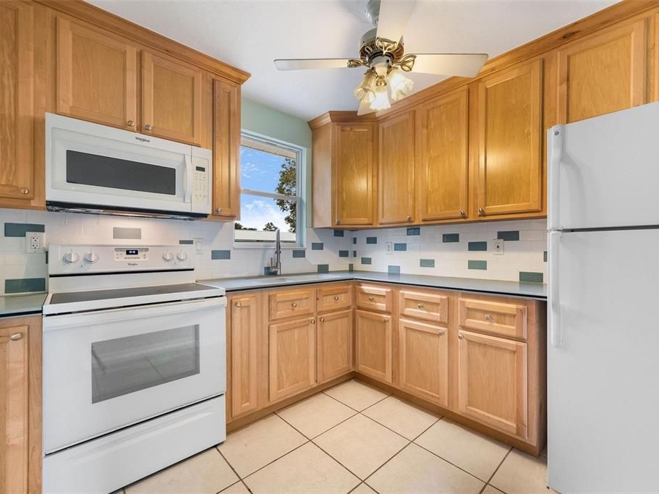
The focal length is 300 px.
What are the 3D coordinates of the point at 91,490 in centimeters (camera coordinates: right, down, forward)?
(-110, 113, 145)

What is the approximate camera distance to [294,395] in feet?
7.43

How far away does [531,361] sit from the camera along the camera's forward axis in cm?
161

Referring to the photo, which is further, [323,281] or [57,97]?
[323,281]

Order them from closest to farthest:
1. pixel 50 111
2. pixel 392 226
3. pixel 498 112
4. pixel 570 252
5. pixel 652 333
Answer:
pixel 652 333 → pixel 570 252 → pixel 50 111 → pixel 498 112 → pixel 392 226

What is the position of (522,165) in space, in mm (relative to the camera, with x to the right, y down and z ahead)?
(1270, -531, 1908)

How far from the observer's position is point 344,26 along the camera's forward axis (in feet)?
5.63

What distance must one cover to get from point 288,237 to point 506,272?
1.99 metres

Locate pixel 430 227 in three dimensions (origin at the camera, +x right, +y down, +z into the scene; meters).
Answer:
(0.96, -0.18, 2.79)

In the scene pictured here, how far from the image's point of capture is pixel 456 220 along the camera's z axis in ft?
7.42

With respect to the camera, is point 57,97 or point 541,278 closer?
point 57,97

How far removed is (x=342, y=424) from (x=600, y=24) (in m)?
2.84

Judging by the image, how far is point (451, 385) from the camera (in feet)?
6.49

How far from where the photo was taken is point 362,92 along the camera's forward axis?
161cm

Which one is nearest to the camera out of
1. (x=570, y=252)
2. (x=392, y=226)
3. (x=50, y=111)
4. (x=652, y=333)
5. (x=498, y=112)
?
(x=652, y=333)

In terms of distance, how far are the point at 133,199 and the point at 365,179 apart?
187 centimetres

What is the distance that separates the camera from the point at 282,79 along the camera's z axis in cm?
233

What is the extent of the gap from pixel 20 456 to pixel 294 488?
3.89 feet

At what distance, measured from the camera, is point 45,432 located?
1.36m

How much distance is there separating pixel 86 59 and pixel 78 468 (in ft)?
6.78

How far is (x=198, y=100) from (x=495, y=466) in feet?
9.45

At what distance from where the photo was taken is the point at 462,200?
2213mm

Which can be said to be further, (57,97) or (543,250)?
(543,250)
